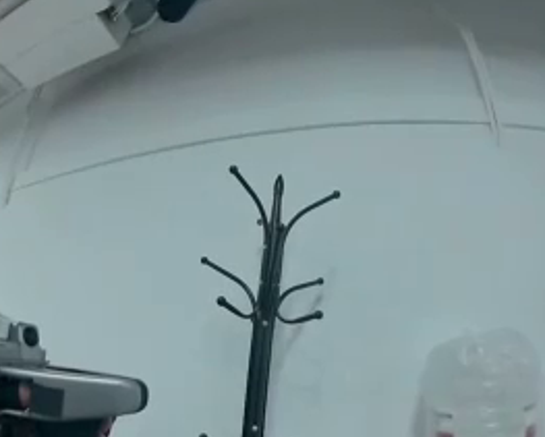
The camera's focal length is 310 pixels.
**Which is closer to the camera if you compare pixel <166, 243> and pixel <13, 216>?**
pixel <166, 243>

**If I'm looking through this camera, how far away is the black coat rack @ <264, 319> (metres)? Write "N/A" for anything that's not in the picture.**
0.72

